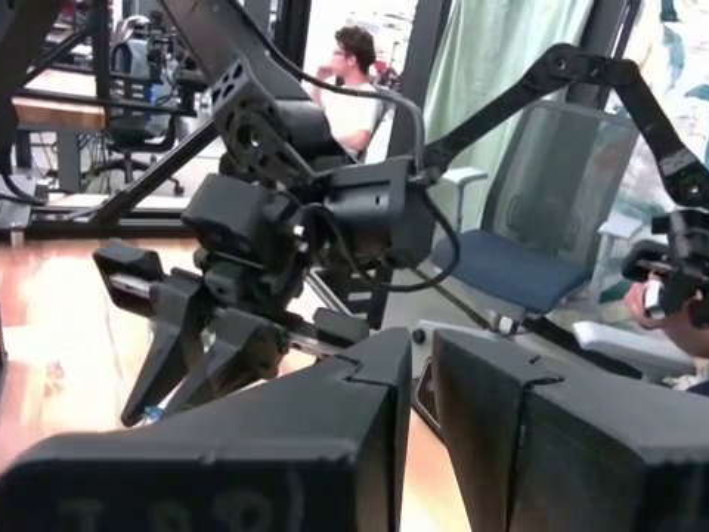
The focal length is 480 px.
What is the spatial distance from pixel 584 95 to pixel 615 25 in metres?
0.28

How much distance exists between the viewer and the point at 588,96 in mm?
1955

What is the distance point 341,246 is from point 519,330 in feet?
6.65

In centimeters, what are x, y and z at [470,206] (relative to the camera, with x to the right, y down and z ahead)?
(50.1, -25.7, 203.4)

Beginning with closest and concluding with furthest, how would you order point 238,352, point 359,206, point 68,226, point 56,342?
point 238,352 < point 359,206 < point 56,342 < point 68,226

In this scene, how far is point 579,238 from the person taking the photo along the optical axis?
182.6 cm

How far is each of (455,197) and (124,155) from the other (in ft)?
6.33

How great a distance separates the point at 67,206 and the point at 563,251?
69.05 inches

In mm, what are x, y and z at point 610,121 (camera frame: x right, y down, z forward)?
(967, -544, 1741)

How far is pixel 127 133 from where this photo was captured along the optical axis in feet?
8.78

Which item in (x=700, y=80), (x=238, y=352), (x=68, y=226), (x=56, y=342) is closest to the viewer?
(x=238, y=352)

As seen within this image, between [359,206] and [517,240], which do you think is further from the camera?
[517,240]

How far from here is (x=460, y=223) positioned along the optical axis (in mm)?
1997

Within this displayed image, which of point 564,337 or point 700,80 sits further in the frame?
point 564,337

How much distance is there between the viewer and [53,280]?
0.52 meters

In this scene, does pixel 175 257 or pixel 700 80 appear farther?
pixel 700 80

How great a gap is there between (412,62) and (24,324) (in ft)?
9.71

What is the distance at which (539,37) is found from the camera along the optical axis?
7.453ft

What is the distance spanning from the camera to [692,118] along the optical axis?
169.9 cm

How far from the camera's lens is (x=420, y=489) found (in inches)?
13.06

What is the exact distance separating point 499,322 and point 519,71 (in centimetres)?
131.3

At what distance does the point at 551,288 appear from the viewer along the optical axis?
1.58m

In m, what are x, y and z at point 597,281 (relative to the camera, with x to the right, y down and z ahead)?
(0.942, 0.060, 1.790)
